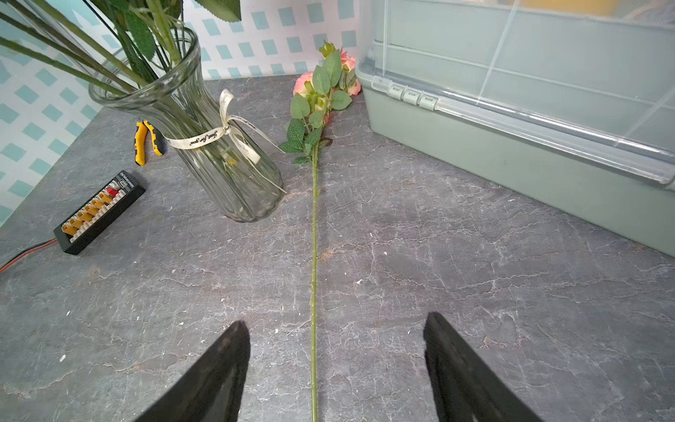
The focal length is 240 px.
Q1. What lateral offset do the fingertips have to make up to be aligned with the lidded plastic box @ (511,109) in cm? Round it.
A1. 18 cm right

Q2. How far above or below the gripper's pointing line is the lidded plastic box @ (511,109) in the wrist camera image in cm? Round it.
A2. 6 cm up

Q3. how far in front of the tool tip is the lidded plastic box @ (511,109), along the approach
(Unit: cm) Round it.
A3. 19 cm

